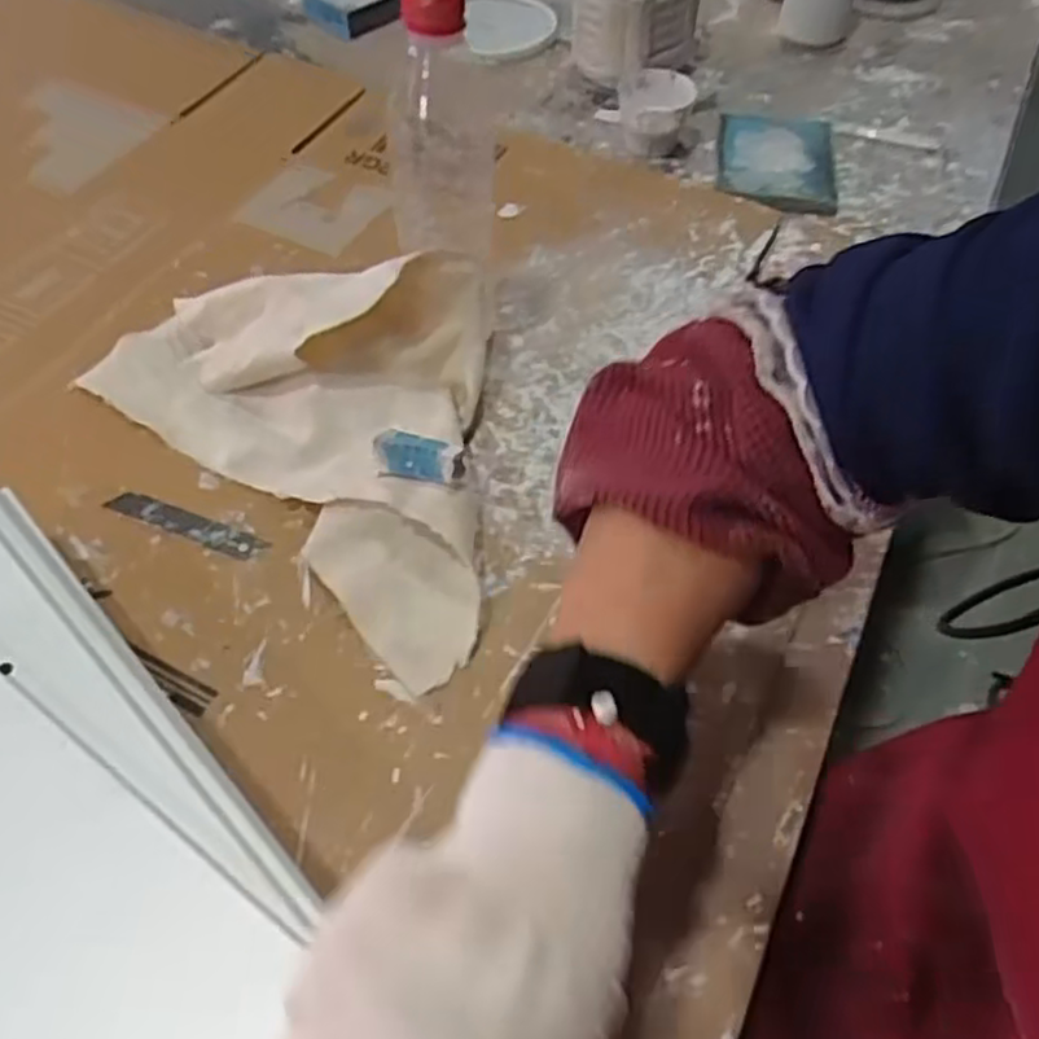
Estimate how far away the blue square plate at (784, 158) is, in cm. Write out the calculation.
Edge pixels: (717, 163), (834, 163)
True size ≈ 9.9 cm
Size in the image = 834 − 717 = 117 px
Focal length ≈ 910 px
Depth = focal length × true size ÷ size in the image = 910 × 9.9 ÷ 117 = 77.0 cm
